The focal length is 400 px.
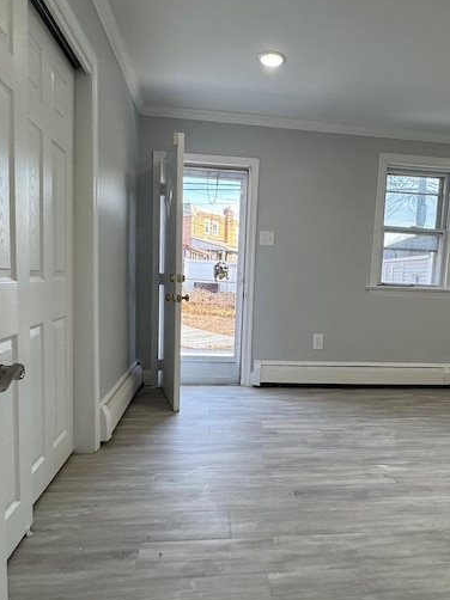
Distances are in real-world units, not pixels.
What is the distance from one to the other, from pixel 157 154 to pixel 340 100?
5.00 feet

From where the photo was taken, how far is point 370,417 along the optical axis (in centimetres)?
279

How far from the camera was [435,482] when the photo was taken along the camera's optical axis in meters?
1.85

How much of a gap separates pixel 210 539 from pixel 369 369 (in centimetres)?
262

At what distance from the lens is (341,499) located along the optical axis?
171 centimetres

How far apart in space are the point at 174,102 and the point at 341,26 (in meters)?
1.55

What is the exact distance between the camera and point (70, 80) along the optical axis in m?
1.99

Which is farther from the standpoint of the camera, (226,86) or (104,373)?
(226,86)

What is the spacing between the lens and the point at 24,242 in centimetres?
147

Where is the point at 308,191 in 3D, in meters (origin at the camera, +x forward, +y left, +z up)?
(3.54, -0.76, 0.95)

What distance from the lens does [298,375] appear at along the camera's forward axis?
11.7 ft

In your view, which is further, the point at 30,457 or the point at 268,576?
the point at 30,457

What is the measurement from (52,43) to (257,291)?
2276mm

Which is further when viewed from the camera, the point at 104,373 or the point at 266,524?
the point at 104,373

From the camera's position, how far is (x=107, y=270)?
8.06 ft

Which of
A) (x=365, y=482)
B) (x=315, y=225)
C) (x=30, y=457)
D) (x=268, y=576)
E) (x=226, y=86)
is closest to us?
(x=268, y=576)

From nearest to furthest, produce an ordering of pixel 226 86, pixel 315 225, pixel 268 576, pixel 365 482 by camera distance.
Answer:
pixel 268 576, pixel 365 482, pixel 226 86, pixel 315 225

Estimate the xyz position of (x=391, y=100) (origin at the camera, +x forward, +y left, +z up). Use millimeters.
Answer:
(3025, -1298, 1515)

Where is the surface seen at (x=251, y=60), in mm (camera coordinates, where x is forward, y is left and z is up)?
(2612, -191, 1514)

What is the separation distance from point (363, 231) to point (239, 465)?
8.11ft

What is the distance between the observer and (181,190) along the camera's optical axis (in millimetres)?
2680

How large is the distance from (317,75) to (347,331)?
6.86 ft

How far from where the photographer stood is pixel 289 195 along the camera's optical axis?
3531 millimetres
